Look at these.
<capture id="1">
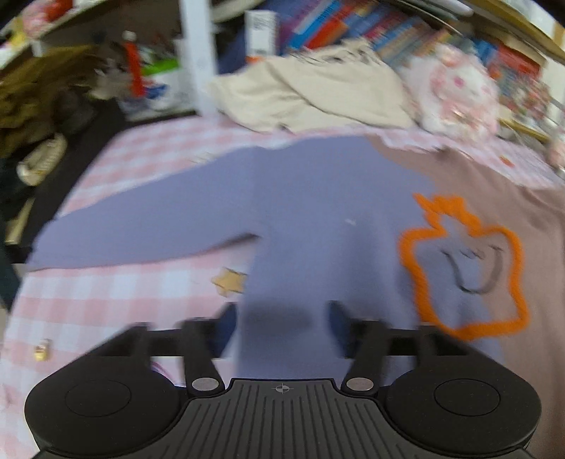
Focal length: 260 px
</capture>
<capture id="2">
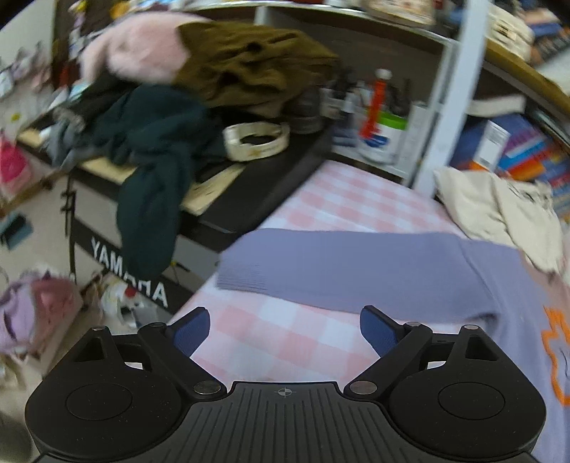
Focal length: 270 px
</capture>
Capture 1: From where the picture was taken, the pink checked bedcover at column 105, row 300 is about 18.9 cm away.
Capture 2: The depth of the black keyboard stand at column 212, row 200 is 29.4 cm.
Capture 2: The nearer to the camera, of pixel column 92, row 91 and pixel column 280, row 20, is pixel column 92, row 91.
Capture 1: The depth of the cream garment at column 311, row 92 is 37.2 cm.
